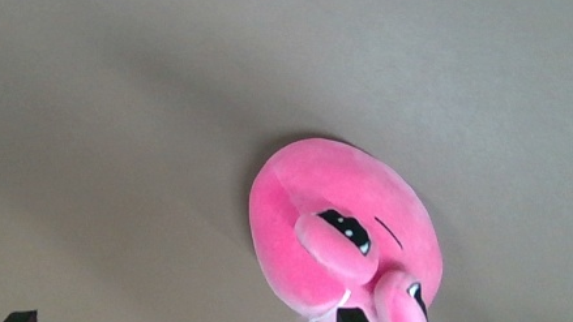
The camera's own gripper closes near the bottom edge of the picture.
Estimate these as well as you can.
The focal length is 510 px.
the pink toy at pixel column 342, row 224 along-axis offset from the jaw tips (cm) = 19.0
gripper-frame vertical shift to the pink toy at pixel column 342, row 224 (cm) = 2.7 down
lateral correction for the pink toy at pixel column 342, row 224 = right
